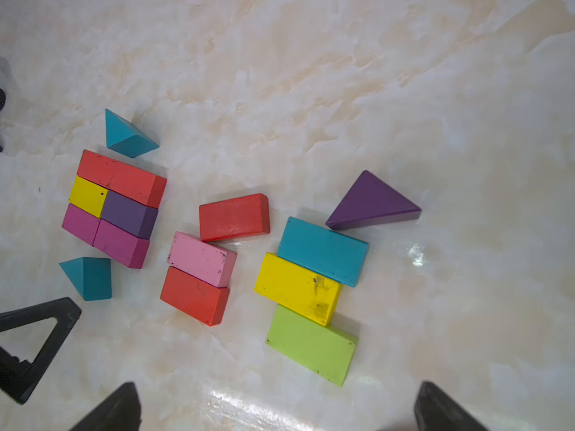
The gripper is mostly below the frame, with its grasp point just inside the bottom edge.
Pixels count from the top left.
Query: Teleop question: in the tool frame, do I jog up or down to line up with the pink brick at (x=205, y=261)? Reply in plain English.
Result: Go down.
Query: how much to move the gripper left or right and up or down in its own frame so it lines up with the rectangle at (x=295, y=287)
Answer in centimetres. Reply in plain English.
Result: The gripper should go 1.2 centimetres right and 3.2 centimetres down.
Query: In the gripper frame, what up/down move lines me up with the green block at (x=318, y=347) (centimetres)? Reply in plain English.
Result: You'd move 6.1 centimetres down.
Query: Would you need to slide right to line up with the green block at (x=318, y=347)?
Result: yes
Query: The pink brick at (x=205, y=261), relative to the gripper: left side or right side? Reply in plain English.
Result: Looks like left.
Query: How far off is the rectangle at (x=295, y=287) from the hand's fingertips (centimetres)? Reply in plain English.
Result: It measures 11.3 centimetres.
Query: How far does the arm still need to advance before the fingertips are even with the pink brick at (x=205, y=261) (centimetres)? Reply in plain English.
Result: Close to 14.5 centimetres.
